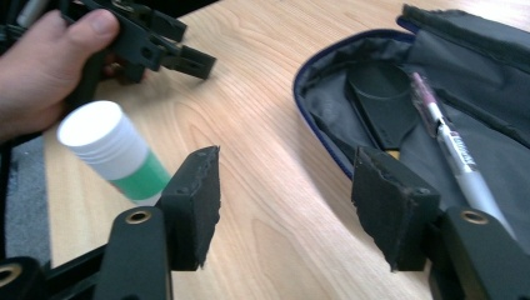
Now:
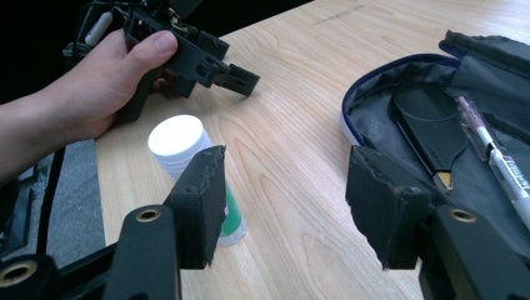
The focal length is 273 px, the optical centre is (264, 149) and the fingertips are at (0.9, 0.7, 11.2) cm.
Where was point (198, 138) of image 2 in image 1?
[115, 125]
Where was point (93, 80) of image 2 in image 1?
[27, 66]
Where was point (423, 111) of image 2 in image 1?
[376, 89]
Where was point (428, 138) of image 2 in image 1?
[379, 116]
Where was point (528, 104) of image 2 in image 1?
[476, 78]
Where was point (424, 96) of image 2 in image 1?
[379, 74]
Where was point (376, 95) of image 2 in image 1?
[334, 74]
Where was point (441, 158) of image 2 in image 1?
[391, 136]
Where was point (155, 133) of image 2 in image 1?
[69, 122]
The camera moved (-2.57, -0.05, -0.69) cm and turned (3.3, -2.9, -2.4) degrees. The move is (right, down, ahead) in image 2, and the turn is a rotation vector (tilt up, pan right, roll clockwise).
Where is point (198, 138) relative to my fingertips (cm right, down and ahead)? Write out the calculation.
In image 1: (115, 125)
Lens distortion: small
Corrected for the turn = (115, 125) rotated by (-3.3, 2.9, 2.4) degrees = (134, 135)
Disparity in x = 134 - 198 = -64 px
Pixels from centre = 134 - 264 = -130 px
Depth = (focal length * move right - pixels from centre * move ahead) / disparity = (273 * (-2.57) - (-130) * (-0.69)) / (-64) = (-701.61 - 89.7) / (-64) = -791.31 / (-64) = 12.4 cm
Right of the camera = (x - centre x) * depth / focal length = (198 - 264) * 12.4 / 273 = -3.0 cm
Down from the camera = (y - centre y) * depth / focal length = (138 - 149) * 12.4 / 273 = -0.5 cm
From the fingertips = (right, down, depth) - fingertips = (-3.0, -0.5, 12.4) - (0.9, 0.7, 11.2) = (-3.9, -1.2, 1.2) cm
Between the fingers? maybe
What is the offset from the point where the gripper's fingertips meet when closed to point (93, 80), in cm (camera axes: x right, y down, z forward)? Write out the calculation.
In image 1: (27, 66)
Lens distortion: small
Corrected for the turn = (27, 66) rotated by (-3.3, 2.9, 2.4) degrees = (57, 77)
Disparity in x = 57 - 93 = -36 px
Pixels from centre = 57 - 264 = -207 px
Depth = (focal length * move right - pixels from centre * move ahead) / disparity = (273 * (-2.57) - (-207) * (-0.69)) / (-36) = (-701.61 - 142.83) / (-36) = -844.44 / (-36) = 23.5 cm
Right of the camera ~ -14.9 cm
Down from the camera ~ -6.0 cm
From the fingertips = (right, down, depth) - fingertips = (-14.9, -6.0, 23.5) - (0.9, 0.7, 11.2) = (-15.8, -6.7, 12.3) cm
Between the fingers? no
